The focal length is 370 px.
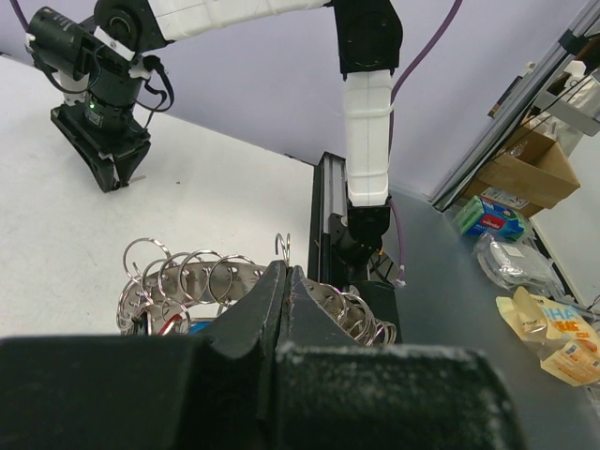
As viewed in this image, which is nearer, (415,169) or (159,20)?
(159,20)

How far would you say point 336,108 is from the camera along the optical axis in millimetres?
768

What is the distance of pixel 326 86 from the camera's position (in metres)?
0.737

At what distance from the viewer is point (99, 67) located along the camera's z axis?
41.6cm

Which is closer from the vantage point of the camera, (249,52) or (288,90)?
(249,52)

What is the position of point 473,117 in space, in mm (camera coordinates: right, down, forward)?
(366, -232, 761)

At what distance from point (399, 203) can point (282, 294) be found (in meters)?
0.764

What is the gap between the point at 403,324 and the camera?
0.593 metres

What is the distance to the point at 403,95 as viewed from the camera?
0.740 metres

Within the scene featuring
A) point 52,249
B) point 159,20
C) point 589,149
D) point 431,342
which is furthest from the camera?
point 589,149

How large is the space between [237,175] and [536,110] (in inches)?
25.16

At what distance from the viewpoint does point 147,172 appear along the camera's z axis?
0.612 m

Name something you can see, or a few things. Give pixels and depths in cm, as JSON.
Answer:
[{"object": "cardboard box", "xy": [530, 172], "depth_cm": 86.8}]

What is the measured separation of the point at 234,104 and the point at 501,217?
0.622 metres

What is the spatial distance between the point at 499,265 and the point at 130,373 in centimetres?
81.1

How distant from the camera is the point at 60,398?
0.100 ft

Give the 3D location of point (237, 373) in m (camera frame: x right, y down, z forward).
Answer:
(-0.007, 0.018, 0.045)

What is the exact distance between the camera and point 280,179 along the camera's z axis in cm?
73.4
